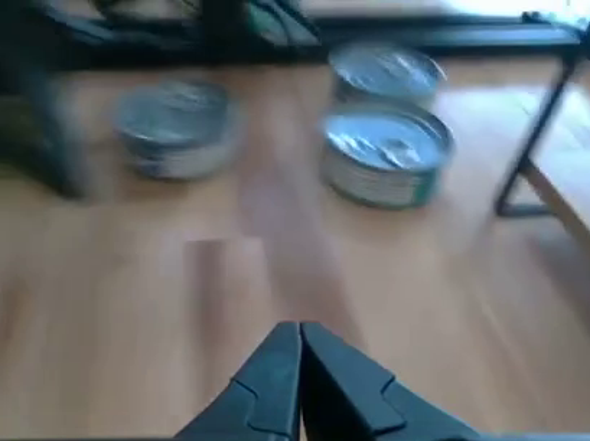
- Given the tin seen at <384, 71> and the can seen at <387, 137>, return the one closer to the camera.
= can
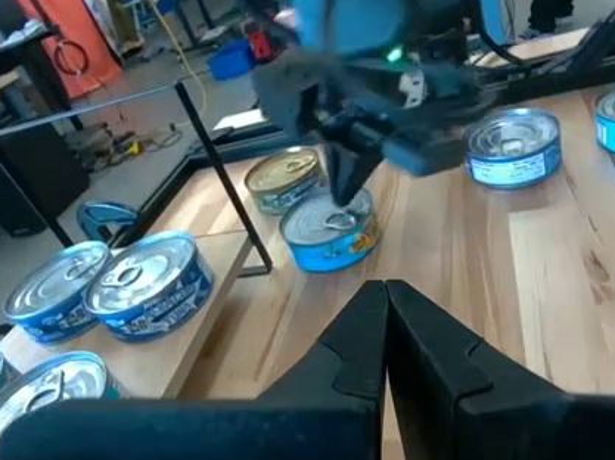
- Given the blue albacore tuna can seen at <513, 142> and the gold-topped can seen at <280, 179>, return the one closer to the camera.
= blue albacore tuna can
